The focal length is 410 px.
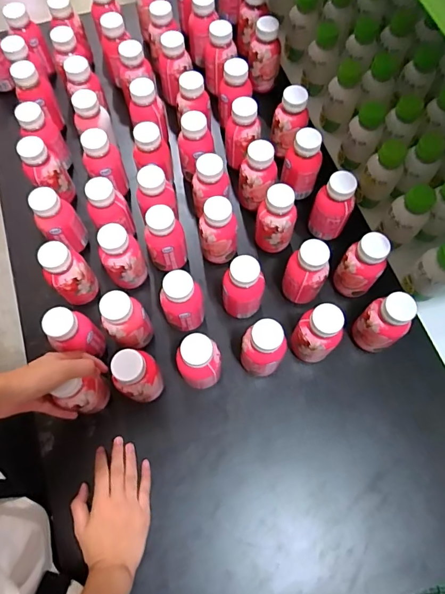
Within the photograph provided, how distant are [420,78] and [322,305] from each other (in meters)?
0.535

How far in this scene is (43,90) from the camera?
70.8 centimetres

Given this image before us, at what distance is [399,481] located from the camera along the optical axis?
567 millimetres

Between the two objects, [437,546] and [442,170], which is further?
[442,170]

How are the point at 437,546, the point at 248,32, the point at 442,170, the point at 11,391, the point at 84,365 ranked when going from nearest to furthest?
the point at 11,391, the point at 84,365, the point at 437,546, the point at 442,170, the point at 248,32

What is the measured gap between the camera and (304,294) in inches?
24.28

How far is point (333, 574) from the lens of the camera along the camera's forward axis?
52.4 centimetres

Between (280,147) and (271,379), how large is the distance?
0.412 meters

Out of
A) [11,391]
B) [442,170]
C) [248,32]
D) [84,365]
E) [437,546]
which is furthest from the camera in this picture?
[248,32]

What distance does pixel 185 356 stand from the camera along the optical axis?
50.0 cm

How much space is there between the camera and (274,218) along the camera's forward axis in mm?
608

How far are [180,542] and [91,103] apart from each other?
0.659 meters

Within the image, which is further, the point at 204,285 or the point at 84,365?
the point at 204,285

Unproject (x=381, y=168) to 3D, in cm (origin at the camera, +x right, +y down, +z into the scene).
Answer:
(26.0, -21.1, 67.3)

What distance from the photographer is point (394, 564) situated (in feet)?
1.746

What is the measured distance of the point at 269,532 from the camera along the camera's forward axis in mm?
547

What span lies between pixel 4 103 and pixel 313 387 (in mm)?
800

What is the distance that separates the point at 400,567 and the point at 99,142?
0.726 m

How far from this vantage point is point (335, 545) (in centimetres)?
53.7

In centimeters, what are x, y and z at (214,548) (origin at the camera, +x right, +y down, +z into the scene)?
(-1.0, 32.8, 53.6)

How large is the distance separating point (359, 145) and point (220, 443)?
54.5cm

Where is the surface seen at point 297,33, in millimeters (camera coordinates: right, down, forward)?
(154, -536, 839)

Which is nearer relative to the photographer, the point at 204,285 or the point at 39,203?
the point at 39,203
